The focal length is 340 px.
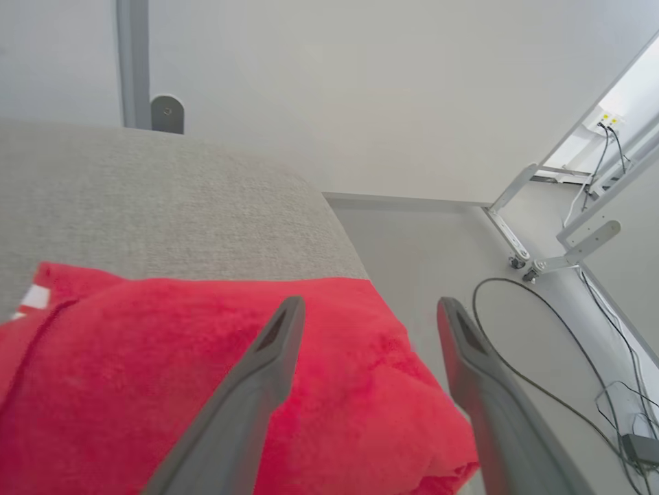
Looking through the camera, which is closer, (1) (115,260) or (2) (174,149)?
(1) (115,260)

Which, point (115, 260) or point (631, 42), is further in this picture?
point (631, 42)

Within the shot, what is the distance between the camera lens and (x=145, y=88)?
0.435 meters

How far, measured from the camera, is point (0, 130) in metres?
0.252

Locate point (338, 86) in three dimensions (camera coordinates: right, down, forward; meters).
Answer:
(0.013, -0.255, 0.534)

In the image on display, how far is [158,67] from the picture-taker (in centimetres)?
42.4

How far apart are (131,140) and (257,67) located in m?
0.244

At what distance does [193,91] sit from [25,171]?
0.279 metres

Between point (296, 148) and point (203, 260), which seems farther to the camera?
point (296, 148)

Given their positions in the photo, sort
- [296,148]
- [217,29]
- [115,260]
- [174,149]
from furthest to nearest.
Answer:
[296,148], [217,29], [174,149], [115,260]

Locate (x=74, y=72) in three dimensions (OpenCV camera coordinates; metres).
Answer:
(-0.280, -0.192, 0.386)

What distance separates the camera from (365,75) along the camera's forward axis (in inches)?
21.09

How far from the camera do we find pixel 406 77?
22.28 inches

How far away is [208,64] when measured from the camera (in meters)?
0.445

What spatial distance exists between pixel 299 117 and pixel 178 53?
0.190m

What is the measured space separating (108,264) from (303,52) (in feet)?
1.307

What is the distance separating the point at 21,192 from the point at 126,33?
0.261m

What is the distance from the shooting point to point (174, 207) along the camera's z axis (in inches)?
10.12

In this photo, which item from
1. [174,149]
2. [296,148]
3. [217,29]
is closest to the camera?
[174,149]

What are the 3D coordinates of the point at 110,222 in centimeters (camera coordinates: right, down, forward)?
(-13.9, -1.6, 22.7)

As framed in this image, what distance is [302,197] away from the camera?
32.6cm

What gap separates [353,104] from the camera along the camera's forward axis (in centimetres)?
57.2

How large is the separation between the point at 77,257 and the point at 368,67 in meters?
0.479
